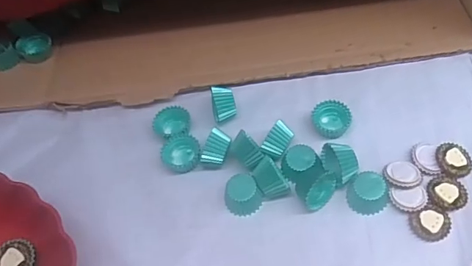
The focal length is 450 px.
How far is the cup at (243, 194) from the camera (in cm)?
35.2
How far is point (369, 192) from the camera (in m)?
0.335
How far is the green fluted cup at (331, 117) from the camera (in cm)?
38.5
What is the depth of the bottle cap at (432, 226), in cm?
32.8
